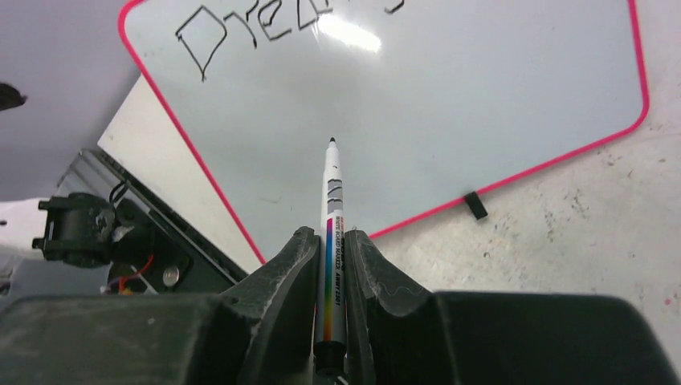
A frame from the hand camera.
Which one is closer to the lens, the spot at (265, 95) or the spot at (23, 229), in this image? Return JSON.
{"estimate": "spot at (265, 95)"}
How far does the spot at (198, 74) lie from the point of view of this shot (cm)? Round it. Return JSON.
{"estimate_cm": 32}
The spot at (189, 51) from the spot at (47, 218), distance (cm)? Round it. Return JSON.
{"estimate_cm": 27}
